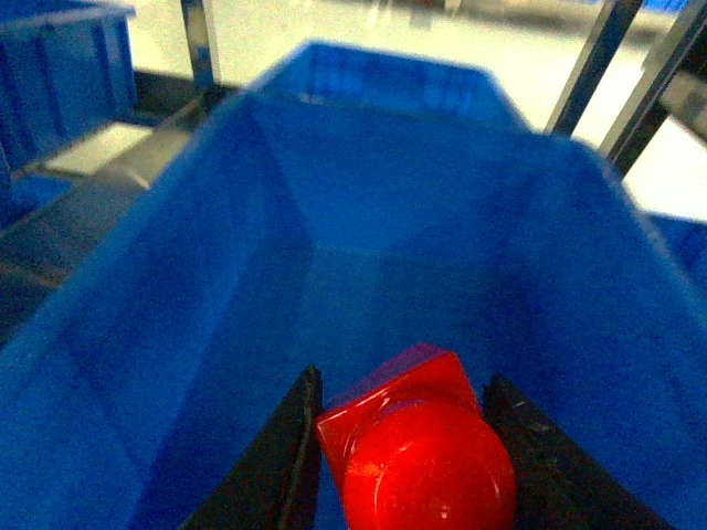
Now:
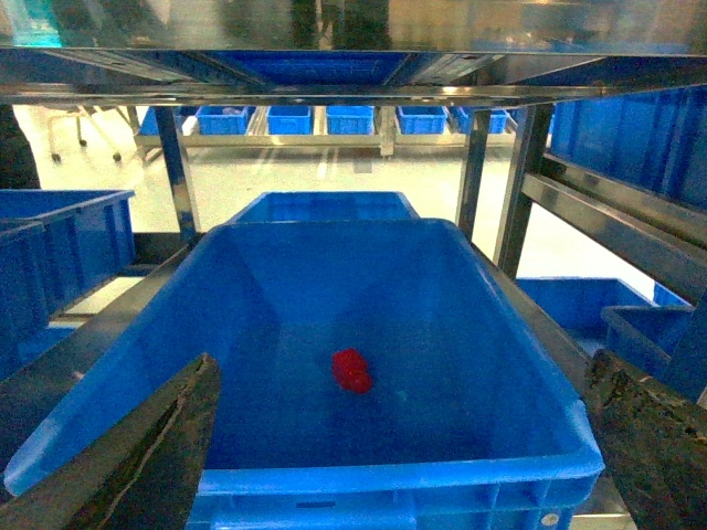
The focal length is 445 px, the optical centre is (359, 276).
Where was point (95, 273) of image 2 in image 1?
[81, 117]
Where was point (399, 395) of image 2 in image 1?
hidden
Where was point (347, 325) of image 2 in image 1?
[401, 259]
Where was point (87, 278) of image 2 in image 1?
[70, 123]
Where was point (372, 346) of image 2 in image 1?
[433, 300]
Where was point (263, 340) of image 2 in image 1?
[287, 266]
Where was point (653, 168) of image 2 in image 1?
out of view
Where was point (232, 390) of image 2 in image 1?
[238, 342]
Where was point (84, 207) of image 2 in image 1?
[60, 24]
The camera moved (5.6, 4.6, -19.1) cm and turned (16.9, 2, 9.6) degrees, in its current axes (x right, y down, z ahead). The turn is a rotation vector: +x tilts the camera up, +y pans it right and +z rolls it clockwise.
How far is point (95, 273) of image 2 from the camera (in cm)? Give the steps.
In image 1: (81, 117)
Lens distortion: small
With the camera's turn undone = (81, 117) rotated by (-16.9, -2, -9.6) degrees = (60, 300)
Shift in x = 60 - 95 = -35 px
Pixels from centre = 60 - 359 = -299 px
Depth = (focal length * move right - pixels from centre * move ahead) / shift = (445 * 5.6 - (-299) * (-19.1)) / (-35) = (2492 - 5710.9) / (-35) = -3218.9 / (-35) = 92.0 cm
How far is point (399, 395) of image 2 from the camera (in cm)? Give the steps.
In image 1: hidden, so can't triangulate
Depth by eye: about 53.2 cm
